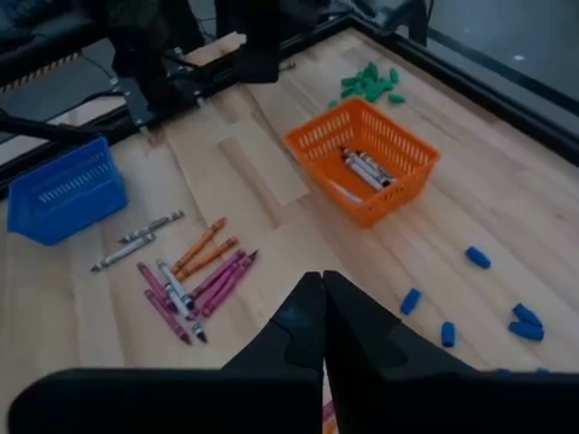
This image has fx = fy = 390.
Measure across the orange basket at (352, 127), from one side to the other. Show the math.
Actual size: about 11.5 cm
Opposite edges: (325, 191), (393, 122)
Size in pixels = sqrt((393 - 325)^2 + (191 - 122)^2) = 97 px
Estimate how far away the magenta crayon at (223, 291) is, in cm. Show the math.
Actual size: about 9.1 cm
Opposite edges: (203, 315), (257, 252)
Size in pixels = sqrt((257 - 203)^2 + (315 - 252)^2) = 83 px
Distance from the camera = focal length * actual size / size in pixels = 390 * 9.1 / 83 = 42.8 cm
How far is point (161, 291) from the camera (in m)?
0.450
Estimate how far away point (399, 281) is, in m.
0.391
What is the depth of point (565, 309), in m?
0.338
